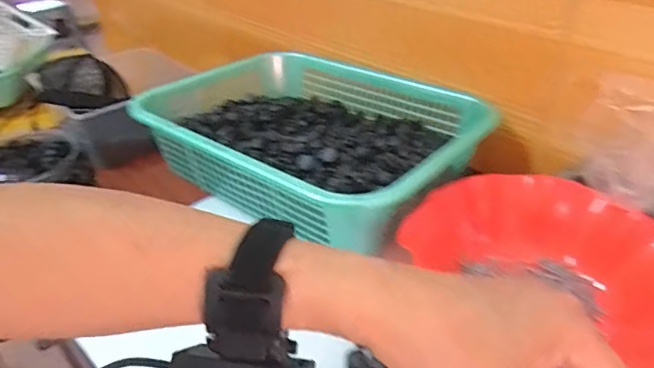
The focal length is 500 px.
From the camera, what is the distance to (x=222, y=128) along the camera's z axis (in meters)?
0.605

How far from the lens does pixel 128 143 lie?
3.760 ft

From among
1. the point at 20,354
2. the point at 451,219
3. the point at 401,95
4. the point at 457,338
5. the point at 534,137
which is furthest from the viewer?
the point at 20,354

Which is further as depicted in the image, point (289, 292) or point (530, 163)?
point (530, 163)

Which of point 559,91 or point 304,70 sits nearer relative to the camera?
point 559,91

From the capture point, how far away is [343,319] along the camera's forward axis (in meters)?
0.225

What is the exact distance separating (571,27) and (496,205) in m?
0.201

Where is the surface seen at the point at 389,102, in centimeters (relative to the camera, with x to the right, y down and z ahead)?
(8.8, -11.5, 69.9)

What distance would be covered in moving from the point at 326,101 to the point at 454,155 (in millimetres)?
312

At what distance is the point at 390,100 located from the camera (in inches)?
27.45

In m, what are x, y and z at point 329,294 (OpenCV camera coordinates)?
(0.001, 0.050, 0.223)

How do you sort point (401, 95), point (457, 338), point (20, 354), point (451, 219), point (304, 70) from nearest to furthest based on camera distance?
point (457, 338) → point (451, 219) → point (401, 95) → point (304, 70) → point (20, 354)

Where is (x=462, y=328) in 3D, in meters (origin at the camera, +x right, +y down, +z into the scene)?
(0.058, 0.062, 0.213)

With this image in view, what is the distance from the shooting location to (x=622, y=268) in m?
0.447

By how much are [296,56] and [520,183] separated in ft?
1.363

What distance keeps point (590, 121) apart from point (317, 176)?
0.272 metres

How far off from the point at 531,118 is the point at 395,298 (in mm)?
419

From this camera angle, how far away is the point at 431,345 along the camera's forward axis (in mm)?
214

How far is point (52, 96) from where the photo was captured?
1.024 meters

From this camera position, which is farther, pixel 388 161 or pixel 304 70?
pixel 304 70

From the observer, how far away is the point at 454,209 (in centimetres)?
49.9

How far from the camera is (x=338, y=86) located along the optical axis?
740 millimetres
